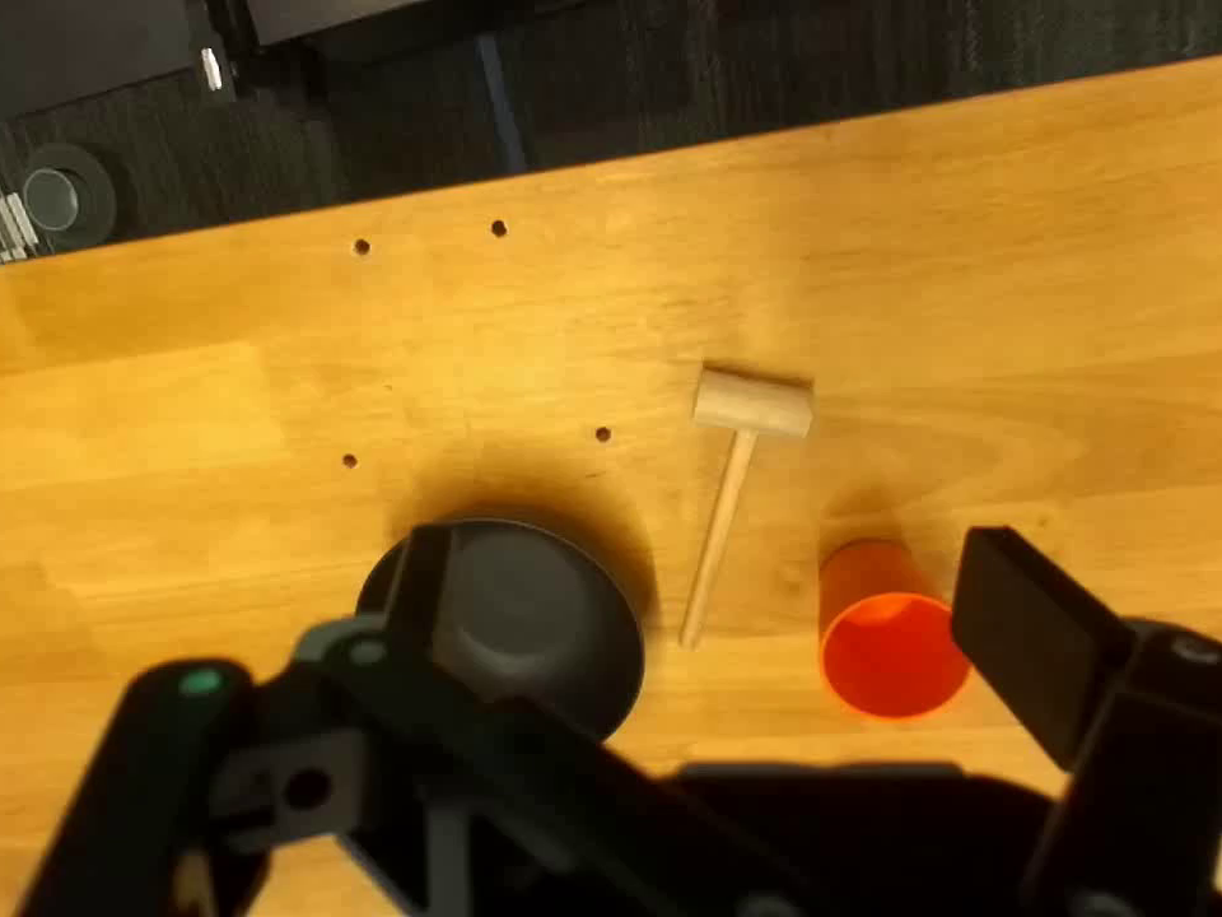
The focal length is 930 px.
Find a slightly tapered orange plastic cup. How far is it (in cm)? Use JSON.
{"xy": [894, 666], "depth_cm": 52.6}
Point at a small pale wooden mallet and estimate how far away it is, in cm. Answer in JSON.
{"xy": [752, 405], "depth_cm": 50.2}
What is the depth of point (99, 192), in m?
1.400
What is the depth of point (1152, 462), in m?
0.508
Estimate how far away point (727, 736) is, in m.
0.617
